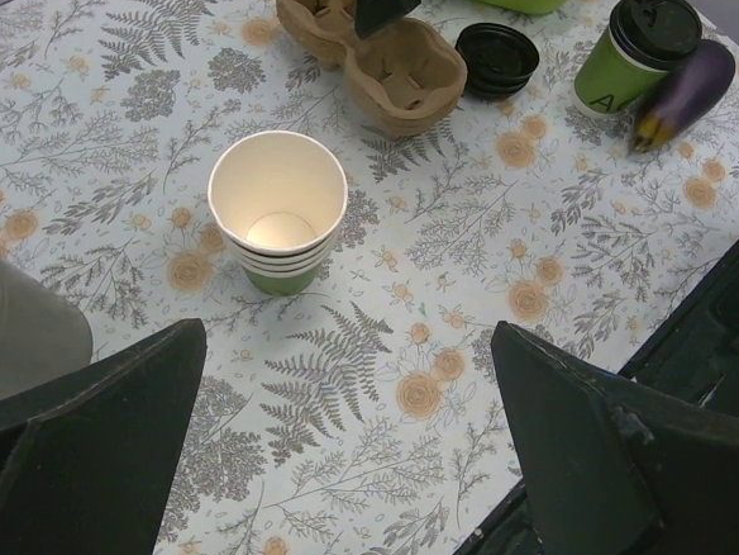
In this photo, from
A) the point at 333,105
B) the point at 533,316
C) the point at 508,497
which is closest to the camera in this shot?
the point at 508,497

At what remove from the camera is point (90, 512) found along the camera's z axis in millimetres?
85

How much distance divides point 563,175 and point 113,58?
0.50 meters

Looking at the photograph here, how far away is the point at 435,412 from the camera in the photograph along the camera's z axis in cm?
44.9

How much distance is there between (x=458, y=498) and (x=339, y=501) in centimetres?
10.3

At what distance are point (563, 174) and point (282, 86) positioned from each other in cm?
32.2

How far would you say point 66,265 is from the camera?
1.436 ft

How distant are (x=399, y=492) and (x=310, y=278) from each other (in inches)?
7.75

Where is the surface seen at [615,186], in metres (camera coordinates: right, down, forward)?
(0.273, -0.101, 0.556)

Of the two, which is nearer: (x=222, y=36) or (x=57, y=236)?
(x=57, y=236)

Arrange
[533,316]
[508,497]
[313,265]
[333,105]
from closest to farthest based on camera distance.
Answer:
[313,265], [508,497], [533,316], [333,105]

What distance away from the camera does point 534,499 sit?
4.63 inches

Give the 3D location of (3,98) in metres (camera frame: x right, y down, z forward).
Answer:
(-0.367, -0.179, 0.478)

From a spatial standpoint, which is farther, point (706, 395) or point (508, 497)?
point (706, 395)

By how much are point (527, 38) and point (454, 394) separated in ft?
1.32

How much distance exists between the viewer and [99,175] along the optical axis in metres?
0.47

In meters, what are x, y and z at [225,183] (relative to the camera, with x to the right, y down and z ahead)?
(-0.098, -0.064, 0.334)

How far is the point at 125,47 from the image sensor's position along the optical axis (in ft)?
1.69

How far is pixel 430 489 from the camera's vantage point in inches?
16.84

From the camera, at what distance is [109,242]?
1.476 feet

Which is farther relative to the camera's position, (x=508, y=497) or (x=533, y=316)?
(x=533, y=316)

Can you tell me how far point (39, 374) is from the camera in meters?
0.35

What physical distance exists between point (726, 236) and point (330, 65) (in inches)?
18.80
